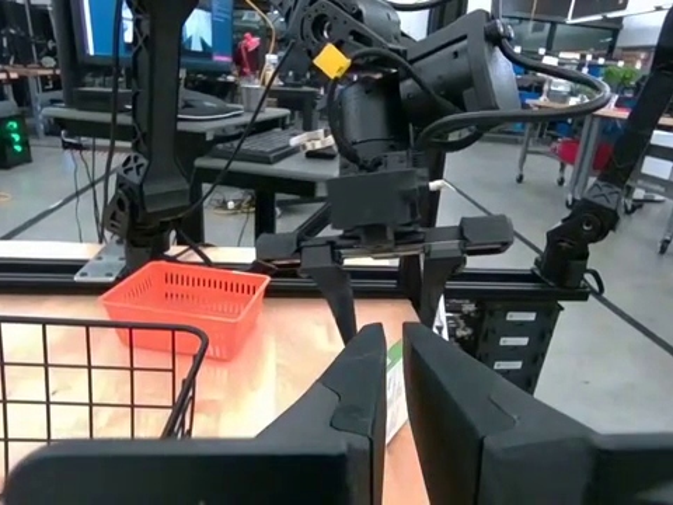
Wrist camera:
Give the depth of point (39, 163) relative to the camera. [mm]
4592 mm from the camera.
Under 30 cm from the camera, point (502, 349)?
nope
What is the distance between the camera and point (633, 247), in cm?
381.8 cm.
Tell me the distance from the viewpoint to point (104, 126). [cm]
123.3 cm or so.
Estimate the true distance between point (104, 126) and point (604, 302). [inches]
I'd say 113.5 in.
